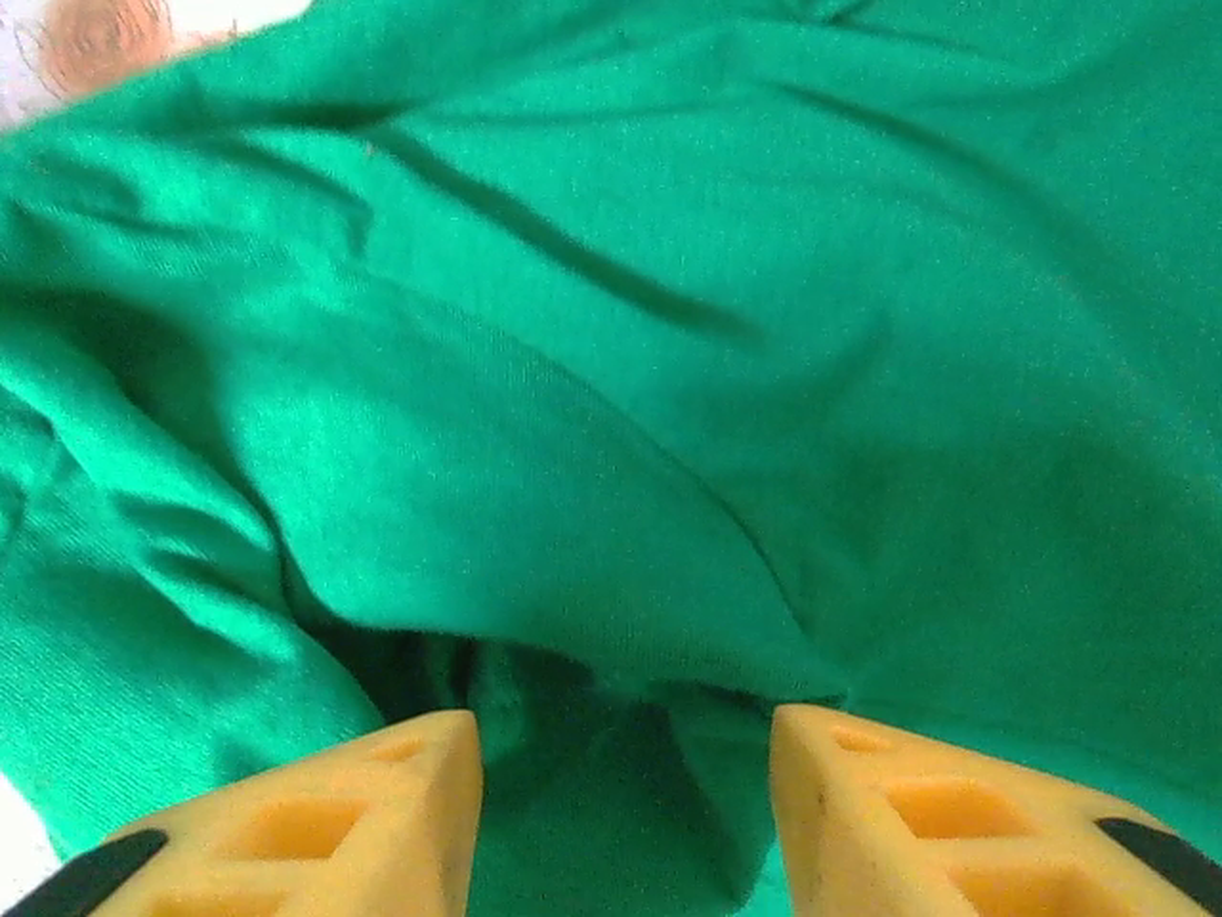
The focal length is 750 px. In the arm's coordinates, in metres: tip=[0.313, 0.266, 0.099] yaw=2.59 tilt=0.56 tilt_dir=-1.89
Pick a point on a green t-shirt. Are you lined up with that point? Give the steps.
Green t-shirt: at (613, 377)
Spot straight below the gripper: (647, 699)
Gap right in the picture ≈ -0.006 m
Gap up in the picture ≈ 0.054 m
Picture right, in the arm's axes = (cos(yaw), sin(yaw)) = (cos(2.59), sin(2.59)) = (-0.852, 0.524)
Picture up, in the arm's axes = (-sin(yaw), cos(yaw)) = (-0.524, -0.852)
Move = gap right × picture right + gap up × picture up = -0.006 × (-0.852, 0.524) + 0.054 × (-0.524, -0.852) = (-0.023, -0.049) m
New position = tip + move = (0.313, 0.266) + (-0.023, -0.049) = (0.290, 0.217) m
Distance to move = √((-0.023)² + (-0.049)²) = 0.054 m
Lined up (within 0.02 m)? 0.054 ≥ 0.02, so no
